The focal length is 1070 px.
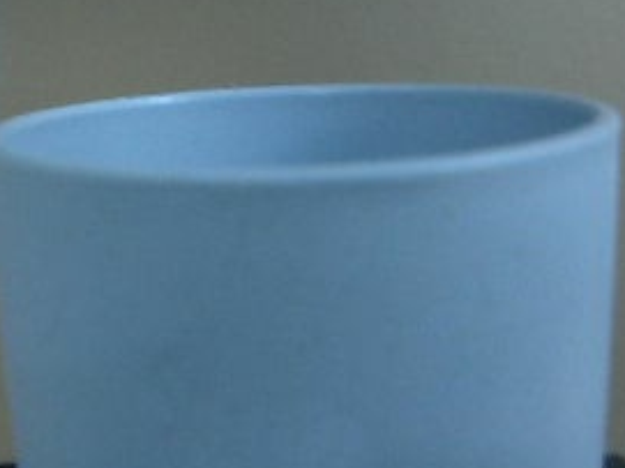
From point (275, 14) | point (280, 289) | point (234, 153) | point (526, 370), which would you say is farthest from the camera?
point (275, 14)

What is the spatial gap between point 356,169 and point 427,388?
0.028m

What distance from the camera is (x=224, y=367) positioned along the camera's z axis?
0.126 m

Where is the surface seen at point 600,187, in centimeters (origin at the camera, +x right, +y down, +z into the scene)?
(4.7, -0.8, 18.0)

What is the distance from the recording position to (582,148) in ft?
0.689

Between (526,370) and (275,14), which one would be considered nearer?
(526,370)

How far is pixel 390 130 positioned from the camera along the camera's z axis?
192 mm

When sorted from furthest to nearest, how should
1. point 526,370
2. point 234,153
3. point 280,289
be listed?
1. point 234,153
2. point 526,370
3. point 280,289

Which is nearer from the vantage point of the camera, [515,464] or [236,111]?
[515,464]

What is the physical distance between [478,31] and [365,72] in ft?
0.100

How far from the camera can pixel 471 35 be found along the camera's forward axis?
259mm

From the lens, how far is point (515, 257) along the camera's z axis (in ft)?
0.475

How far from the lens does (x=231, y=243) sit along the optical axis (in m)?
0.122

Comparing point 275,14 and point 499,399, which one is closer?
point 499,399

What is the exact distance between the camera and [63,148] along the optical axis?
179 mm

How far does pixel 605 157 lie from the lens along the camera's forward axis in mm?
229

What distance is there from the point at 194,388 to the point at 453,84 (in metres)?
0.148

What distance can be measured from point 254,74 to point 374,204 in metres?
0.128

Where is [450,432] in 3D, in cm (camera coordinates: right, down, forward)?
(1.6, 2.3, 13.3)

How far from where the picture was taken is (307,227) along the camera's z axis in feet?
0.399

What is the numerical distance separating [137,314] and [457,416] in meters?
0.040

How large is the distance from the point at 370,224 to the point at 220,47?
12.9 cm

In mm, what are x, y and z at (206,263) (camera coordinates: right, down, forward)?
(-12, 3, 123)
